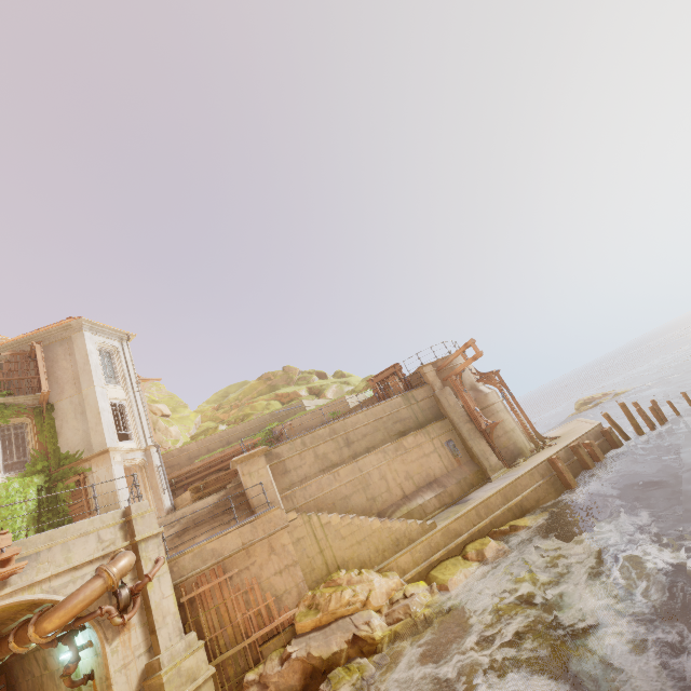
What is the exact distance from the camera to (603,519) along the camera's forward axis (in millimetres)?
13547

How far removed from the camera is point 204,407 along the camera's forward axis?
124ft

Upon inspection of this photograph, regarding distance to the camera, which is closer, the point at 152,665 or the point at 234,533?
the point at 152,665

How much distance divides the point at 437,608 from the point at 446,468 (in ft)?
24.9

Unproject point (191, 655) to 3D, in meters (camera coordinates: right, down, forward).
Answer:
(-4.16, 8.39, 9.34)

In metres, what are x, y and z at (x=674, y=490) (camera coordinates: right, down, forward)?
(12.39, 5.47, 13.02)

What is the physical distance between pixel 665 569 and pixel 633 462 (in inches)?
446

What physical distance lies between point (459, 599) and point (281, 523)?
6.47 metres

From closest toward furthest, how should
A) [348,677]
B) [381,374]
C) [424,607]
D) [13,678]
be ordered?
[348,677] < [424,607] < [13,678] < [381,374]

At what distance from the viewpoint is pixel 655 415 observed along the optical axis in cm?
1781

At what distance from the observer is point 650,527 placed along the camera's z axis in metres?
11.4

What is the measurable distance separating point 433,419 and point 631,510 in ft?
28.9

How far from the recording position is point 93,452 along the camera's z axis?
18.6 m

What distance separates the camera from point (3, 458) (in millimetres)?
21266

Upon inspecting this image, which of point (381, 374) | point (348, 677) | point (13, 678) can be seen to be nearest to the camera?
point (348, 677)

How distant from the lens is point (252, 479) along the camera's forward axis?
14648mm

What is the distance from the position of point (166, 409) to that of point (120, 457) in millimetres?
10403

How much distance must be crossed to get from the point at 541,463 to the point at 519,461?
1.95 meters

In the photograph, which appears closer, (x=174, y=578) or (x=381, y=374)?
(x=174, y=578)

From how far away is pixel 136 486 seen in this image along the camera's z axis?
11258 millimetres

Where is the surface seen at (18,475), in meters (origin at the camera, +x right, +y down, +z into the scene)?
(-16.38, 6.53, 17.33)

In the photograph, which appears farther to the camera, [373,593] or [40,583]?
[373,593]

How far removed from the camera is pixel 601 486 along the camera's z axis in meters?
16.2
